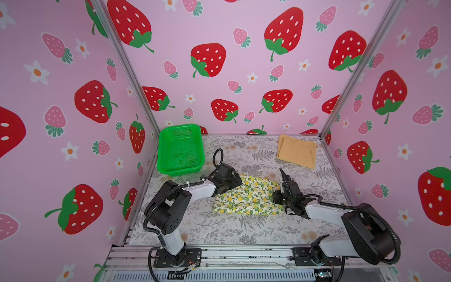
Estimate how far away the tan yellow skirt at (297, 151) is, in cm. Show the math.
Edges: (278, 146), (316, 156)
True size ≈ 25.3 cm
Size in pixels = sqrt((316 - 278)^2 + (156 - 146)^2) = 39 px
Focal length ≈ 170 px
Distance from the camera = focal length * true size / size in pixels = 170 * 25.3 / 39 = 110.3 cm
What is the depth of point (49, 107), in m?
0.520
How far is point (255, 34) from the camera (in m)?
0.802
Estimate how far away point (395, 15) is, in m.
0.716
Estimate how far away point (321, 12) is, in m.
0.735
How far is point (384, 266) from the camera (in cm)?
73.5
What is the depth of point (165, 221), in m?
0.467
